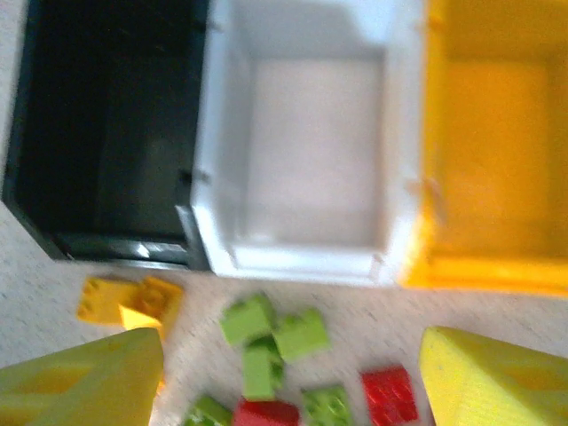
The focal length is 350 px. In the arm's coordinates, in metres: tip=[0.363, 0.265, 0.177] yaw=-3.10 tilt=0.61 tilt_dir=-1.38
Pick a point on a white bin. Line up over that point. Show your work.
White bin: pixel (302, 262)
Spot straight below the gripper: (311, 294)
Gap right in the image ~ -0.004 m
Gap up in the image ~ 0.023 m
Image right, in the arm's axes = (cos(yaw), sin(yaw)) = (cos(-3.10), sin(-3.10)) = (-0.999, -0.042)
Image up, in the arm's axes = (-sin(yaw), cos(yaw)) = (0.042, -0.999)
Move = gap right * image right + gap up * image up = -0.004 * (-0.999, -0.042) + 0.023 * (0.042, -0.999) = (0.005, -0.023) m
Target = tip + move = (0.363, 0.265) + (0.005, -0.023) = (0.368, 0.242) m
Distance to move = sqrt(0.005**2 + (-0.023)**2) = 0.024 m
Lined up before the move (within 0.02 m)? 0.024 >= 0.02, so no
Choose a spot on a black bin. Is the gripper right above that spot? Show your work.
Black bin: pixel (53, 235)
Spot straight below the gripper: (311, 294)
Gap right in the image ~ -0.171 m
Gap up in the image ~ 0.042 m
Image right, in the arm's axes = (cos(yaw), sin(yaw)) = (cos(-3.10), sin(-3.10)) = (-0.999, -0.042)
Image up, in the arm's axes = (-sin(yaw), cos(yaw)) = (0.042, -0.999)
Move = gap right * image right + gap up * image up = -0.171 * (-0.999, -0.042) + 0.042 * (0.042, -0.999) = (0.173, -0.035) m
Target = tip + move = (0.363, 0.265) + (0.173, -0.035) = (0.536, 0.230) m
Distance to move = sqrt(0.173**2 + (-0.035)**2) = 0.177 m
Lined up (within 0.02 m)? 0.177 >= 0.02, so no
